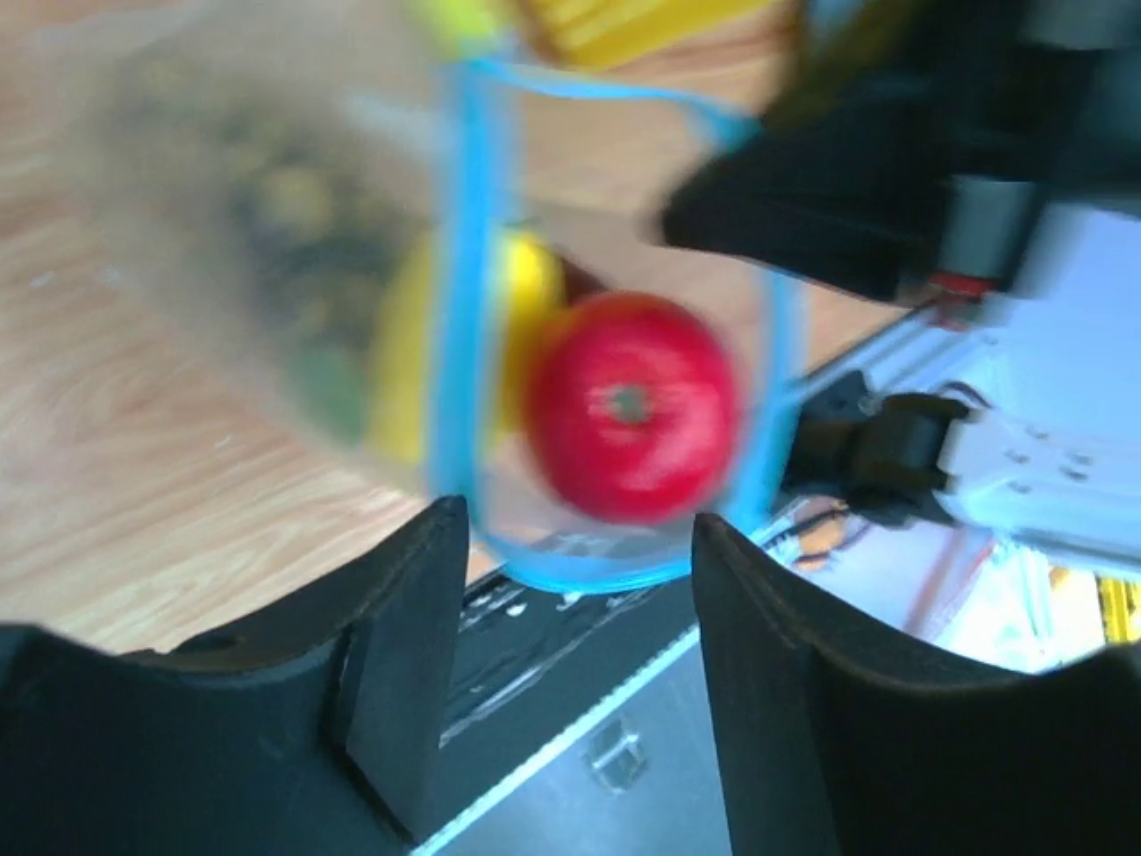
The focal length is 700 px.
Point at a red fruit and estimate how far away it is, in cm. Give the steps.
Position in the image: (632, 409)
Edges: (604, 519), (659, 299)
Size in pixels = √((659 − 604)² + (519 − 299)²) = 227 px
True size ≈ 7.4 cm
Depth = focal length × true size ÷ size in pixels = 700 × 7.4 ÷ 227 = 22.8 cm
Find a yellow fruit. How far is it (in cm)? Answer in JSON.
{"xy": [528, 286], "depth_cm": 24.9}
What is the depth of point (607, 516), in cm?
23.2
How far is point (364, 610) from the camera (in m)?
0.086
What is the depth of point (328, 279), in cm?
36.9
